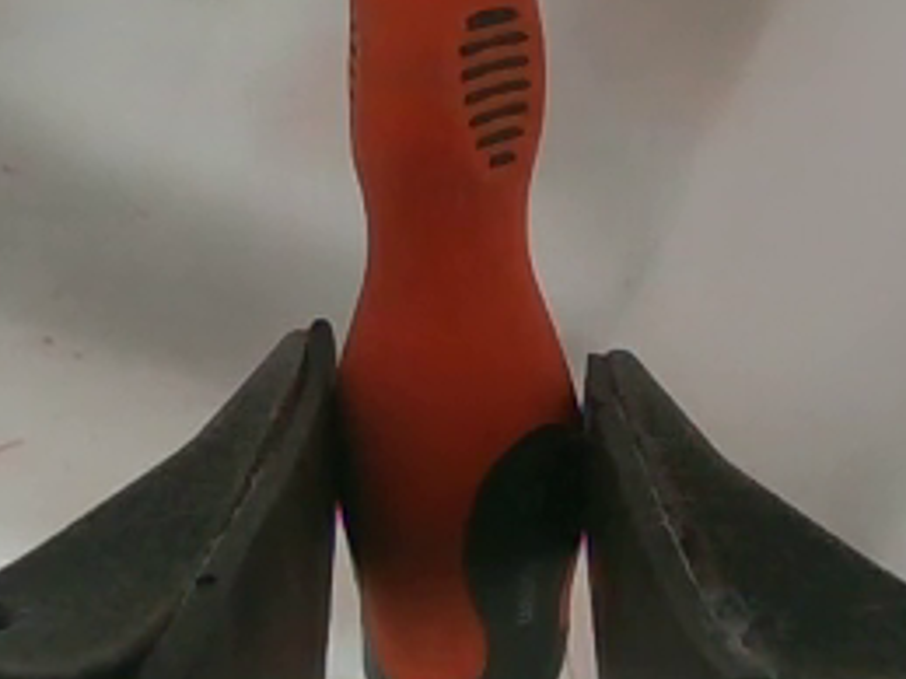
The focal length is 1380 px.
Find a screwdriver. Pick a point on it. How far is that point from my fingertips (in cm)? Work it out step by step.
Where the fingertips would meet: pixel (466, 371), depth ≈ 14.9 cm
Screwdriver: pixel (463, 498), depth ≈ 13.1 cm
Forward = object depth - fingertip depth = 13.1 - 14.9 = -1.8 cm
Right of the fingertips ≈ 0.0 cm
Down from the fingertips ≈ 1.0 cm
Distance = sqrt(forward^2 + right^2 + down^2) = sqrt((-1.8)^2 + 0.0^2 + 1.0^2) = 2.1 cm
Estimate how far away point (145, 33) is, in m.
0.178
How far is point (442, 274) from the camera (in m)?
0.125
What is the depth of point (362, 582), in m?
0.139
